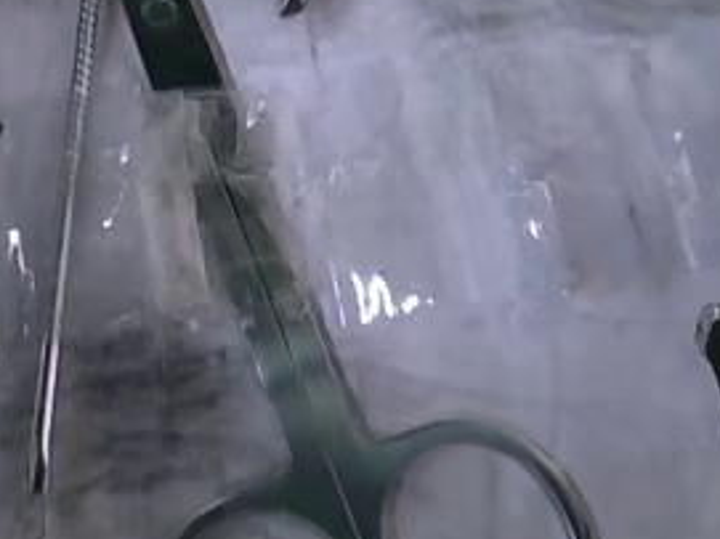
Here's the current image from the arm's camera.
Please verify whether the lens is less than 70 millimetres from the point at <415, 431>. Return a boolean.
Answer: False
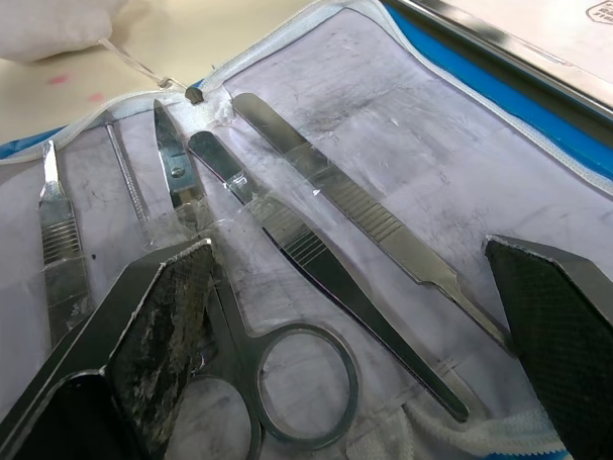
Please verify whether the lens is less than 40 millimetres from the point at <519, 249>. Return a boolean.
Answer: False
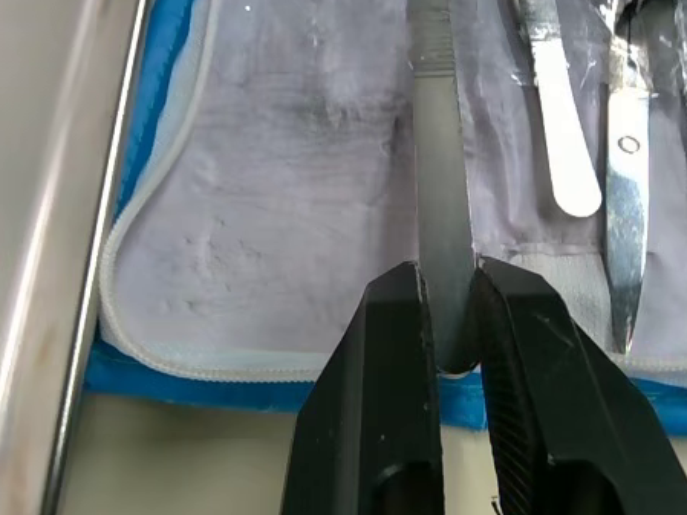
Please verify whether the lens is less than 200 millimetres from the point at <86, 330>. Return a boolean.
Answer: True
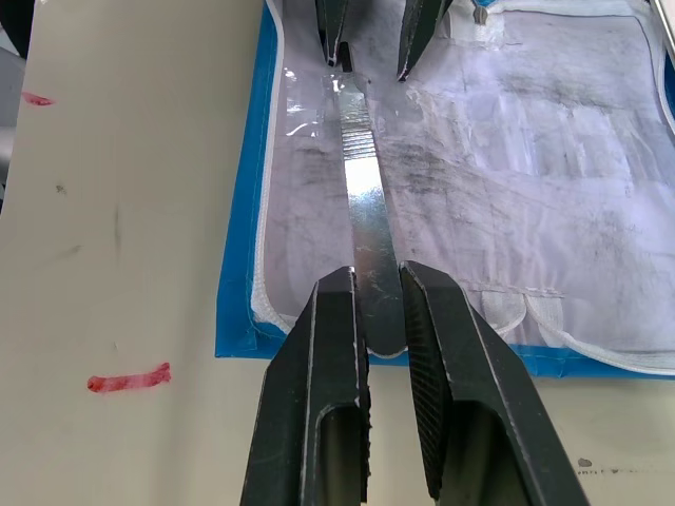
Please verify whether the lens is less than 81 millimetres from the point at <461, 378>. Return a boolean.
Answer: True
